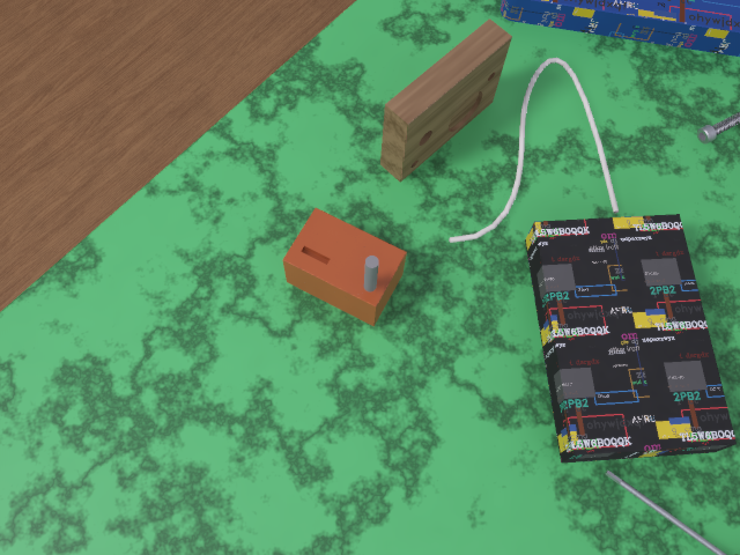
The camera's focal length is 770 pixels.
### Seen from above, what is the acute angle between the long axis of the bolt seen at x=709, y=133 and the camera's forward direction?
57°

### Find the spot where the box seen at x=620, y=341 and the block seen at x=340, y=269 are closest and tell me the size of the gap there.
3.4 in

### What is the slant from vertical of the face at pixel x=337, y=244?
90°

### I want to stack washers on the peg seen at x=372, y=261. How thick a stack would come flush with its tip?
1.5 in

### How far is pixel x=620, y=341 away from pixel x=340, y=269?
7.1 in

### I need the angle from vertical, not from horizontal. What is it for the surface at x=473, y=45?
90°

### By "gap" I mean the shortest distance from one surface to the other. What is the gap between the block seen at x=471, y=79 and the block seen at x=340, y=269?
2.5 in

